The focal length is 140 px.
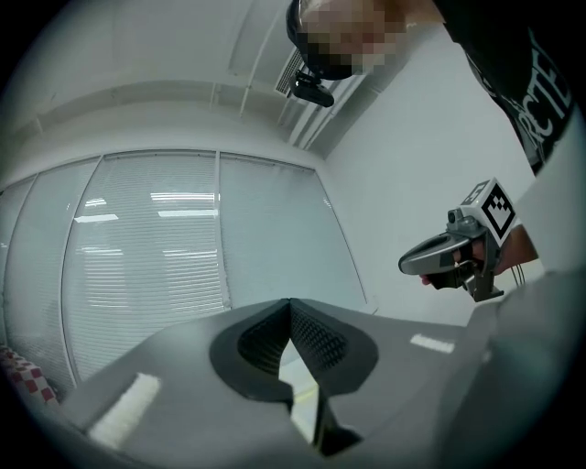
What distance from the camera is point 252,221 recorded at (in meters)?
0.904

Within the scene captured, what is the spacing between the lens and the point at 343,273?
113.8 cm

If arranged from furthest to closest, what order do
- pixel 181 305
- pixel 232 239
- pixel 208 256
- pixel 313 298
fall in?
pixel 313 298 > pixel 232 239 > pixel 208 256 > pixel 181 305

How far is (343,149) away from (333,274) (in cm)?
151.7

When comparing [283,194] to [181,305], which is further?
[283,194]

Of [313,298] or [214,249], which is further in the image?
[313,298]

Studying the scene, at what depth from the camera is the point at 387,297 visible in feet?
3.554

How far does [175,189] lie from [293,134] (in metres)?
1.390

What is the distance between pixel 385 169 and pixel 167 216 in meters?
1.795

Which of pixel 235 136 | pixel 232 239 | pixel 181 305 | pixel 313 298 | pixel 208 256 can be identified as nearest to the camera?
pixel 181 305

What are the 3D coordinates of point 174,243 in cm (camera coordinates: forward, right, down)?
(60.0, -63.2, 4.9)

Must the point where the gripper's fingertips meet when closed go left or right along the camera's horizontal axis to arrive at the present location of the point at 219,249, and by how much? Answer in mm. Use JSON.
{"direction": "left", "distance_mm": 423}

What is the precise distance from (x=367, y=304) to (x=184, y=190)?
173.1 centimetres

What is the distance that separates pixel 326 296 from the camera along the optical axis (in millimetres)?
959

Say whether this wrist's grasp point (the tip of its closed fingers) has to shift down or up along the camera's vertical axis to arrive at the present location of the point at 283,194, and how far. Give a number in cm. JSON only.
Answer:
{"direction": "up", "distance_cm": 38.8}

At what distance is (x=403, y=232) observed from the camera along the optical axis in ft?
3.379

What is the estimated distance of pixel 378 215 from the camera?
4.003 ft

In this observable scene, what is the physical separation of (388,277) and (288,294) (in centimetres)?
95.1

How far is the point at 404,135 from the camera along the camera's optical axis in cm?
94.9

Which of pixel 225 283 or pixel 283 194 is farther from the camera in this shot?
pixel 283 194

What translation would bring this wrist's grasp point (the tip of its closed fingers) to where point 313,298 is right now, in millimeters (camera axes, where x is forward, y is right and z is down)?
(792, 131, 392)

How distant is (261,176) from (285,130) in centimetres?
105.9

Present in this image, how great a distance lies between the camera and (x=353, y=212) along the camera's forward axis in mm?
1447

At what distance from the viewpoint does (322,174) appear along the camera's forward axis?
158.6 cm

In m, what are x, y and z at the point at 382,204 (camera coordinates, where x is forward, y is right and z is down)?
(1.193, 0.861, -0.285)

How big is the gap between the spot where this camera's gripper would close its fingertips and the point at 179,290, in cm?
74.0

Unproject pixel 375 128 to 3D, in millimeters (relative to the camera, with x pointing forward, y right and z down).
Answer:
(1178, 914, -1172)
